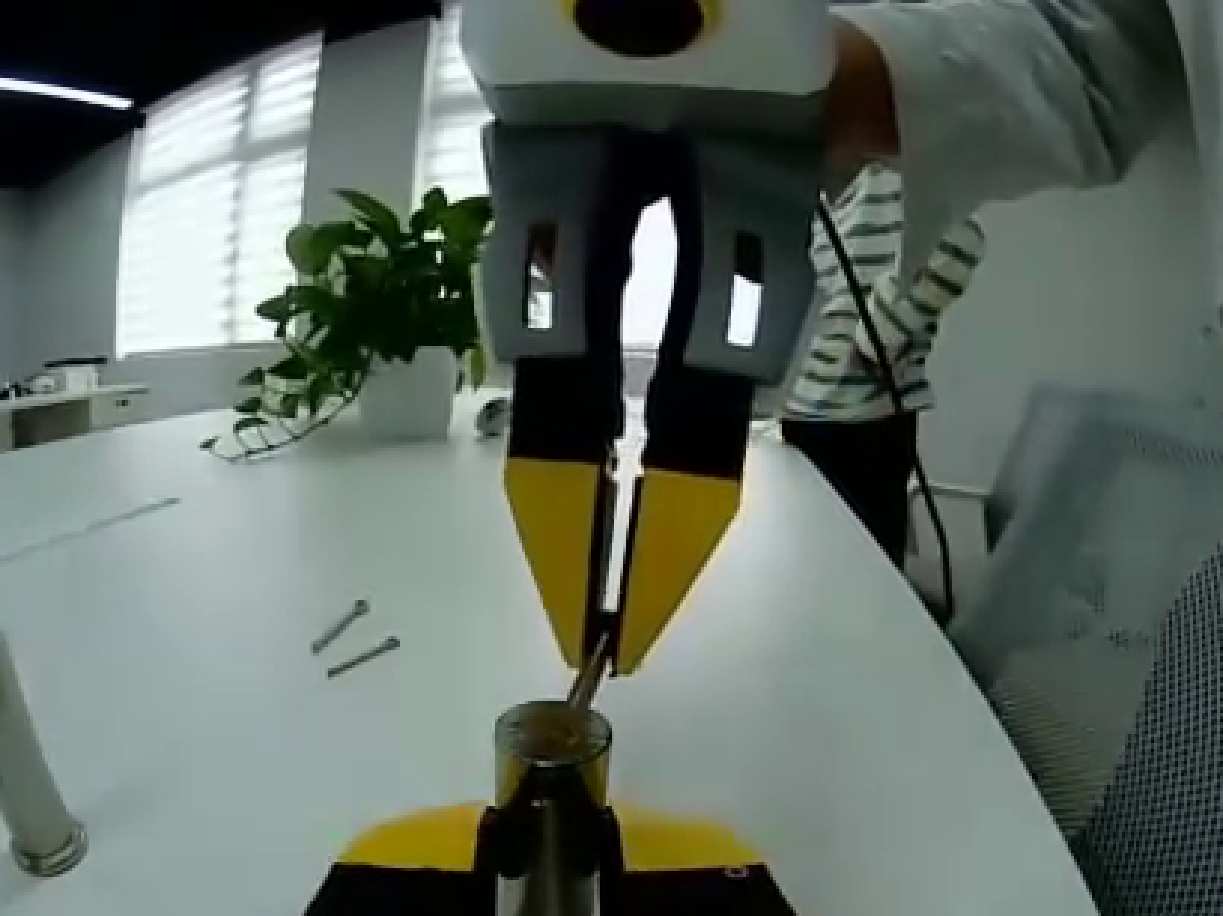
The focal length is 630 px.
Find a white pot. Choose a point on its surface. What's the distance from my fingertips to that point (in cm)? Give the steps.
Where the fingertips would meet: at (554, 826), depth ≈ 11.6 cm
White pot: at (407, 401), depth ≈ 81.5 cm
Forward = object depth − fingertip depth = 81.5 − 11.6 = 69.9 cm
Right of the fingertips ≈ -17.6 cm
Down from the fingertips ≈ -23.2 cm
Total distance = √(forward² + right² + down²) = √(69.9² + (-17.6)² + (-23.2)²) = 75.7 cm
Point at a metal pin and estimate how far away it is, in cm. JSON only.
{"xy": [49, 839], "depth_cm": 11.4}
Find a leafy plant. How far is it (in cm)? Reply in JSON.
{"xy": [386, 281], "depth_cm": 76.2}
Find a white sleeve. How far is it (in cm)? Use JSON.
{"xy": [976, 93], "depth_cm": 13.3}
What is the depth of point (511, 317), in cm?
13.4
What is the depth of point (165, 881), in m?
0.122
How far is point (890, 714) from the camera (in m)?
0.215
